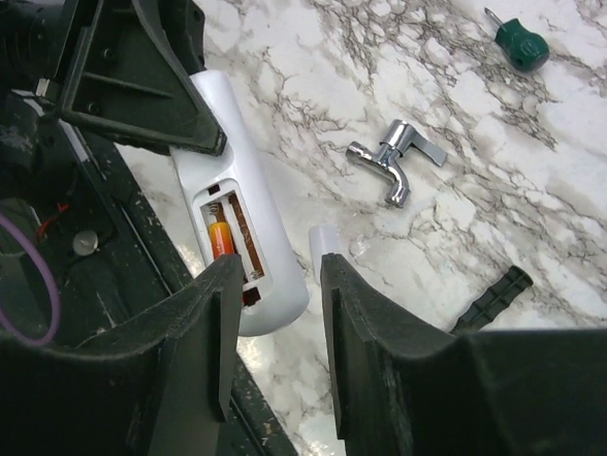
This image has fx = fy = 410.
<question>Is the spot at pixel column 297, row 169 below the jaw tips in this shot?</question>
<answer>no</answer>
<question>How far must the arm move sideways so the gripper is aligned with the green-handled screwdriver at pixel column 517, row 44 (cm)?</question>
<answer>23.8 right</answer>
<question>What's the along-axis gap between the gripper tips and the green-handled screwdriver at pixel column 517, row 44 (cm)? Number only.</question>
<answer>31.9</answer>
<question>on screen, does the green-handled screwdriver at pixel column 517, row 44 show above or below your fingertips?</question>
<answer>above</answer>
